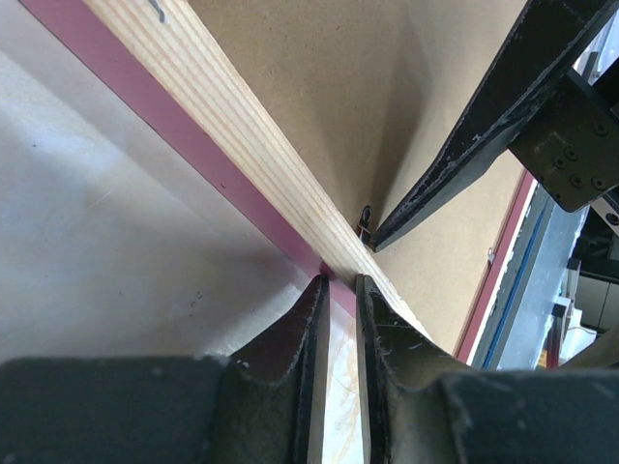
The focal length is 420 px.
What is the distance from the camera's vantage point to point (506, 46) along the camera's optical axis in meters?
0.121

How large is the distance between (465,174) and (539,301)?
63.3cm

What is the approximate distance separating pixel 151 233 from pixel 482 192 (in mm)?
235

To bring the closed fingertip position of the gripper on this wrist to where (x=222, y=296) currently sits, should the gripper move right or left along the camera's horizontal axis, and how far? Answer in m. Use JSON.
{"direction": "left", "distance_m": 0.037}

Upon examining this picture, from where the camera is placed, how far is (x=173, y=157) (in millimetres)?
104

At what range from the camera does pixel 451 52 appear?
0.195 m

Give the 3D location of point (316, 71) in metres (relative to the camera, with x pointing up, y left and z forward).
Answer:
(0.048, -0.002, 0.125)

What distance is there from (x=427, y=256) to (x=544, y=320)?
700mm

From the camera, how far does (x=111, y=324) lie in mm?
102

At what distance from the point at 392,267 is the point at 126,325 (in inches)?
4.92

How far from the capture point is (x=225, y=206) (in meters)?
0.120

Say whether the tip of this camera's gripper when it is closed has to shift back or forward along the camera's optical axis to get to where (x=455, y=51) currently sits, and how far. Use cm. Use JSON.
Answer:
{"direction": "forward", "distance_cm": 4.8}

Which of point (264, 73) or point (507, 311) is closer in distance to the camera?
point (264, 73)

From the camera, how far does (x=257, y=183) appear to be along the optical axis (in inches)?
3.96

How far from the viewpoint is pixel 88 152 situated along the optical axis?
3.52 inches

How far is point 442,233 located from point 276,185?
0.159m

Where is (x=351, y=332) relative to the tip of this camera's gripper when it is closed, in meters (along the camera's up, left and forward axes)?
(-0.027, -0.008, 0.043)

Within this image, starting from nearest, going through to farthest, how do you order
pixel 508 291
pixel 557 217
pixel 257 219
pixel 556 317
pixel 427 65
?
1. pixel 257 219
2. pixel 427 65
3. pixel 508 291
4. pixel 557 217
5. pixel 556 317

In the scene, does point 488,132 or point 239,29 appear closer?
point 239,29

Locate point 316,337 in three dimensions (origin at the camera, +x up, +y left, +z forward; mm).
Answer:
(-26, -2, 104)

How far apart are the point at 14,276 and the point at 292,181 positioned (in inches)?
2.44

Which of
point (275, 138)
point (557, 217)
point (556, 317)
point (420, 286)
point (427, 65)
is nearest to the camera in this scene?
point (275, 138)

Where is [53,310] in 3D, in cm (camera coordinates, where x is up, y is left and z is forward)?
(-1.7, 5.3, 9.1)

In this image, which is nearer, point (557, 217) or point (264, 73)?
point (264, 73)

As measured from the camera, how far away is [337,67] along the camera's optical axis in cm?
13.2

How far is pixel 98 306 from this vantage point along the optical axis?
98mm

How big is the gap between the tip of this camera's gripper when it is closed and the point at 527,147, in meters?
0.098
